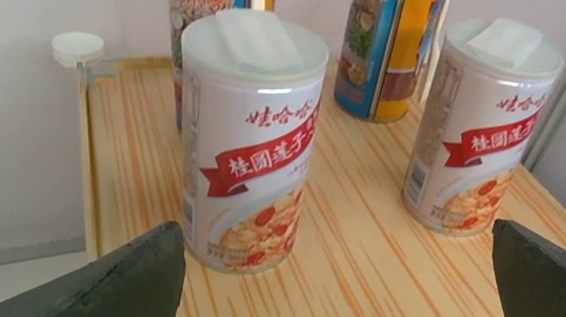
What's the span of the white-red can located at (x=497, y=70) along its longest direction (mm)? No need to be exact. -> About 133 millimetres.
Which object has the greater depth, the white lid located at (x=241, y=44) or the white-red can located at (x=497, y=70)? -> The white-red can.
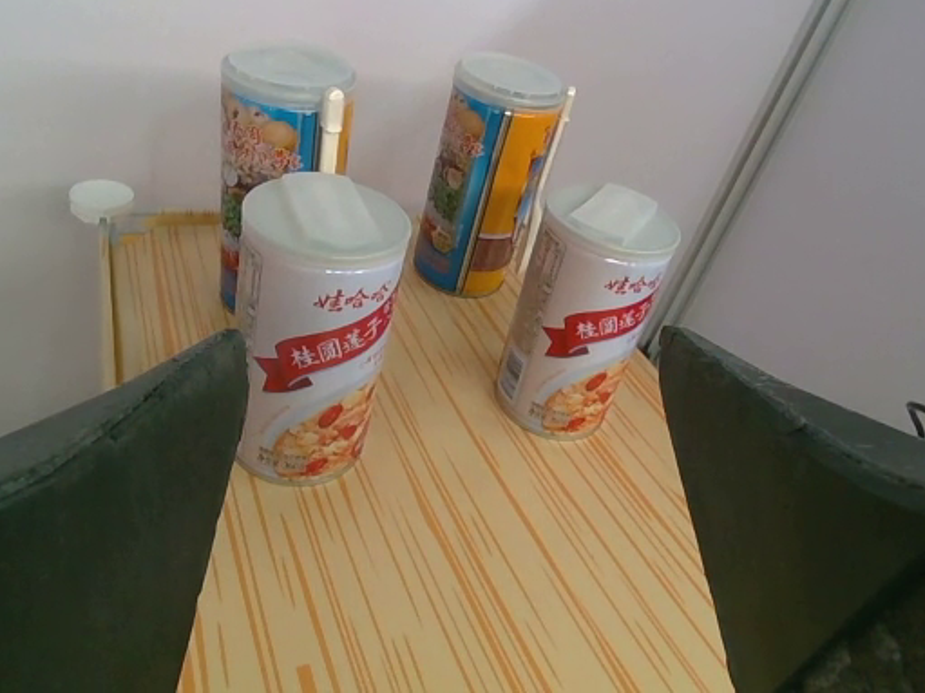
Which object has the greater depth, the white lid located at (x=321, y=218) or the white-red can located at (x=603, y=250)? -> The white-red can.
